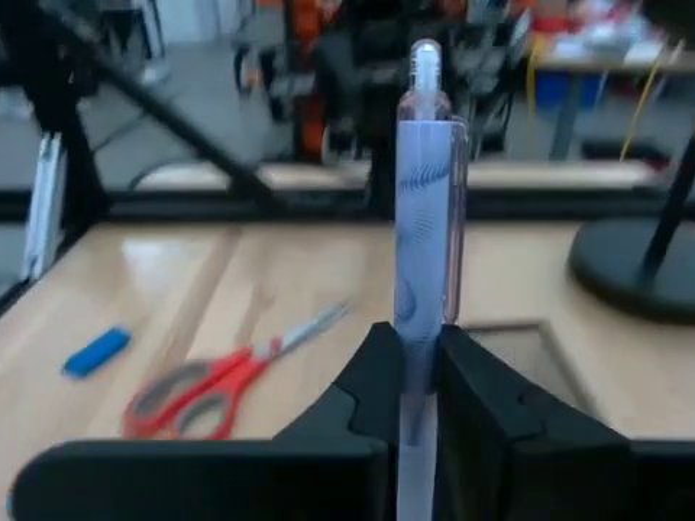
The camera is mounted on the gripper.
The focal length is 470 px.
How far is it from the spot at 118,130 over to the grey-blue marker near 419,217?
395.1 centimeters

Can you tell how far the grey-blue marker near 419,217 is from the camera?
8.6 centimeters

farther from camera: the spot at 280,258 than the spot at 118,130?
No

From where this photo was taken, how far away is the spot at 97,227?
56.3 centimeters

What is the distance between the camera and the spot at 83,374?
36.0 centimeters

